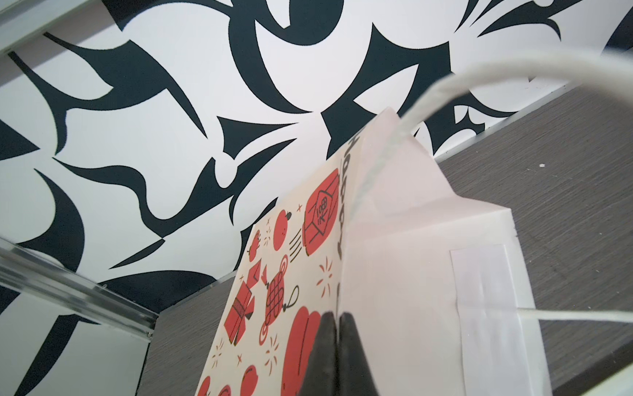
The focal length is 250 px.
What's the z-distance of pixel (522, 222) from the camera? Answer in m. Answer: 0.318 metres
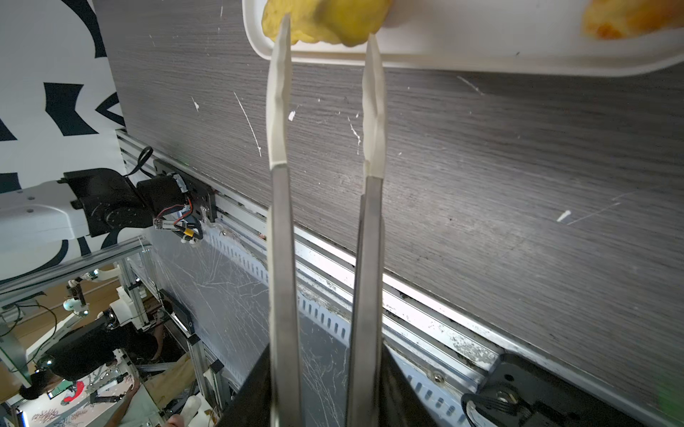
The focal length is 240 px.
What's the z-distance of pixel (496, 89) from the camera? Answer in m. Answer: 0.149 metres
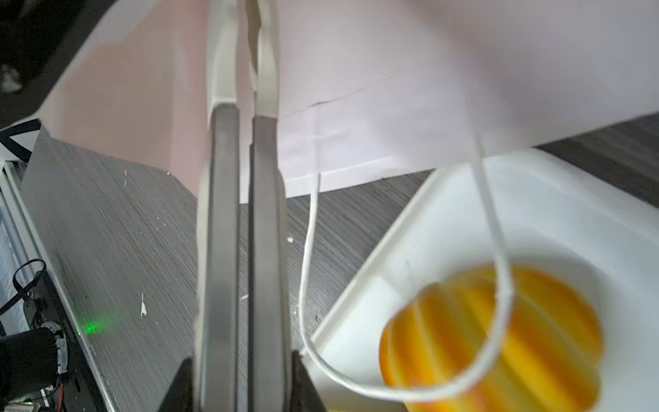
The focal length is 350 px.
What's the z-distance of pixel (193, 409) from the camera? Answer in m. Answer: 0.067 metres
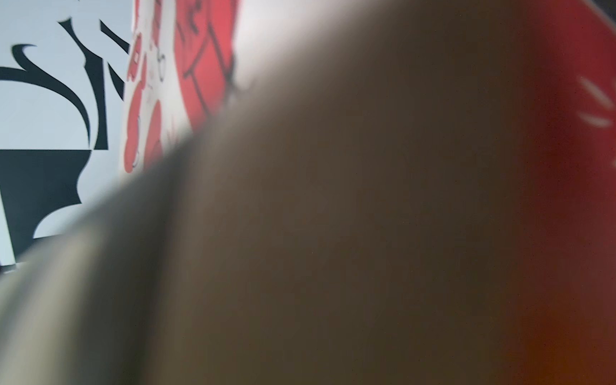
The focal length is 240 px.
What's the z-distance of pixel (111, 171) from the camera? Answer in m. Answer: 0.468 metres
